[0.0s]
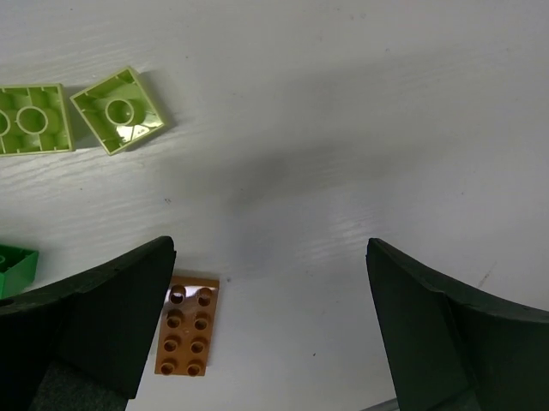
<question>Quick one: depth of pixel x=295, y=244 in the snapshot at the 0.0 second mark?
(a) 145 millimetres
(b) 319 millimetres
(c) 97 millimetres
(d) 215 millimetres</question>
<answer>d</answer>
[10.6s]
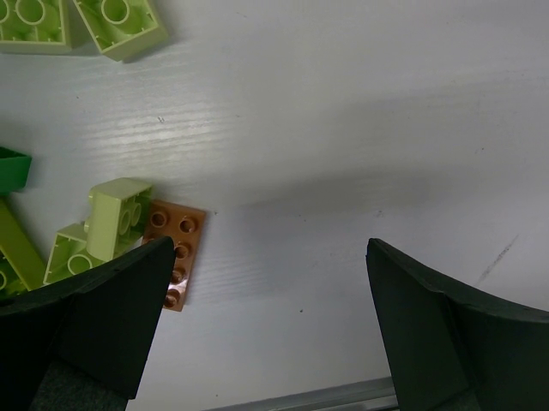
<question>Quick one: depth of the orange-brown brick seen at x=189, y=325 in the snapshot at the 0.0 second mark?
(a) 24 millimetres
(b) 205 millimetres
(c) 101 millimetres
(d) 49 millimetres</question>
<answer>b</answer>
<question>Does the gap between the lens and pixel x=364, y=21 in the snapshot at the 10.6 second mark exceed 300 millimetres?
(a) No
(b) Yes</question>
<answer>a</answer>
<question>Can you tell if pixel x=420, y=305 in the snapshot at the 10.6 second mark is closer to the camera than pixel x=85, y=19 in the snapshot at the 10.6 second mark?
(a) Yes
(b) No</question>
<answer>a</answer>
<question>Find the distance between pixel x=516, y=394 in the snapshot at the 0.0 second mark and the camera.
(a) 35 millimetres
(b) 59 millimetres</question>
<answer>b</answer>
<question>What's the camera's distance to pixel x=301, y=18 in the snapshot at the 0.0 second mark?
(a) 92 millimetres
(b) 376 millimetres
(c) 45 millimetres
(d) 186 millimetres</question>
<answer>d</answer>
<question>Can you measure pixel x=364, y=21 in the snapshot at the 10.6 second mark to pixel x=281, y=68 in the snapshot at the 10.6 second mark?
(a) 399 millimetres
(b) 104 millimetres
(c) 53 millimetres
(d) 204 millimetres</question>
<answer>c</answer>
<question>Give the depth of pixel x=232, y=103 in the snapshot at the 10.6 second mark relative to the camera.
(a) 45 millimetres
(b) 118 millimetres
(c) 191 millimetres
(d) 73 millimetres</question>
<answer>c</answer>
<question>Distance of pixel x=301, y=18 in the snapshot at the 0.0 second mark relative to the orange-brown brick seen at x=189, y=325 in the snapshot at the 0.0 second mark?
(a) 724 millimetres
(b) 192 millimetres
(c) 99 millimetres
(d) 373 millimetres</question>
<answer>b</answer>
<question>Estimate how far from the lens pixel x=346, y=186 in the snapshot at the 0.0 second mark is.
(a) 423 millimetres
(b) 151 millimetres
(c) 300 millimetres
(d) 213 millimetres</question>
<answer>d</answer>
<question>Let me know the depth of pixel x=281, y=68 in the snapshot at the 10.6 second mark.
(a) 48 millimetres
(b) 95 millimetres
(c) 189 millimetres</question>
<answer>c</answer>
